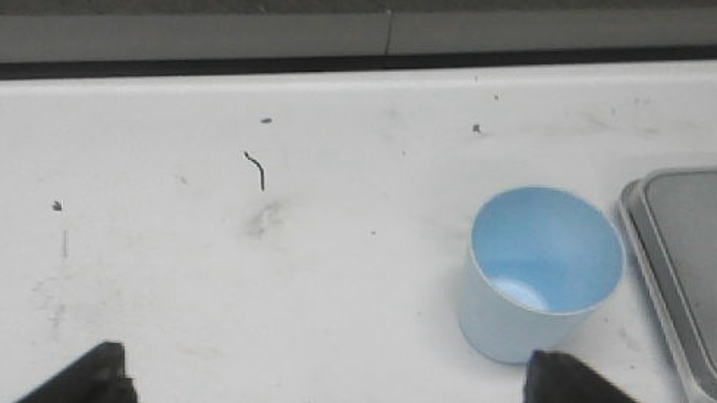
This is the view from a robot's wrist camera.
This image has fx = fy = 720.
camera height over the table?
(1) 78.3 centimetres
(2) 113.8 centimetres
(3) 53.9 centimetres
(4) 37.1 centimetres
(4) 37.1 centimetres

